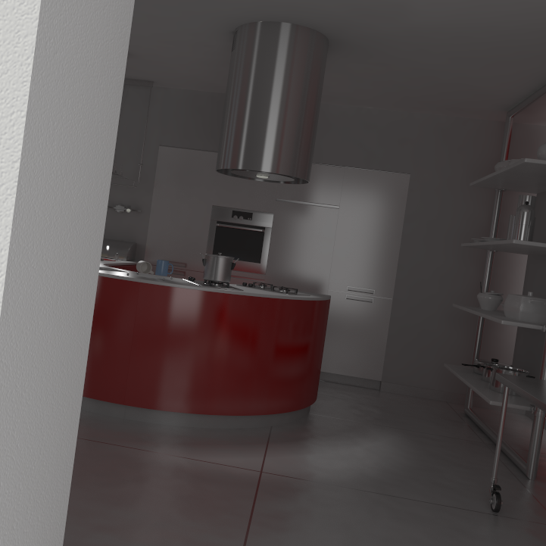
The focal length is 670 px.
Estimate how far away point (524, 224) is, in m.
4.353
